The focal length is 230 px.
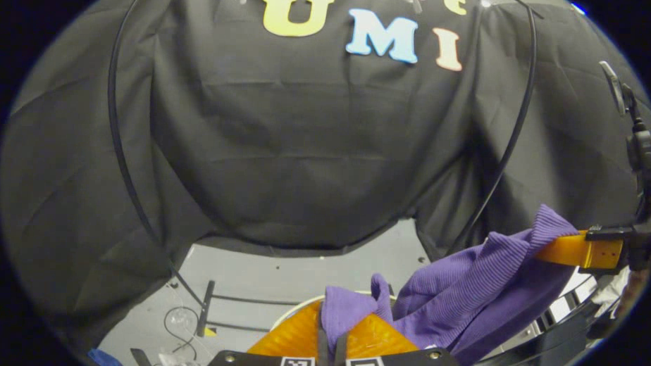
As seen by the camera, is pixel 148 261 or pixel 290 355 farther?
pixel 148 261

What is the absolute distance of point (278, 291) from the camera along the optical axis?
0.814 meters

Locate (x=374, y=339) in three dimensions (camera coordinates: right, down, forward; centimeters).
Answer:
(2.4, 8.8, 8.4)

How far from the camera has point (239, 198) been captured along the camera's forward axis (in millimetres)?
947

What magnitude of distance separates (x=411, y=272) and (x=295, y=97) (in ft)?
3.477

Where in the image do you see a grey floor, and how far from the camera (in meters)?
(298, 274), 0.918 meters

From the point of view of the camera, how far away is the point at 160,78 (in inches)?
25.25

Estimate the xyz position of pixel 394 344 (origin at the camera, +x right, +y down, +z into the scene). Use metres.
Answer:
(0.033, 0.087, 0.077)

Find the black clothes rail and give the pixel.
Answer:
(115, 143)

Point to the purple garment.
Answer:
(474, 295)

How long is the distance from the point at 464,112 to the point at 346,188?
805 mm

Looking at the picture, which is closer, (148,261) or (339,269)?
(148,261)

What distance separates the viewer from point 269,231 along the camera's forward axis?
103.3 centimetres

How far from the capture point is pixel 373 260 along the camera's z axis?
104.5 centimetres

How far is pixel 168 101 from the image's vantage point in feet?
2.296

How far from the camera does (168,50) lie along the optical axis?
0.599m

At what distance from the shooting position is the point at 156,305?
0.585 meters

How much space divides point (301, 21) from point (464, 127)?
1.008m
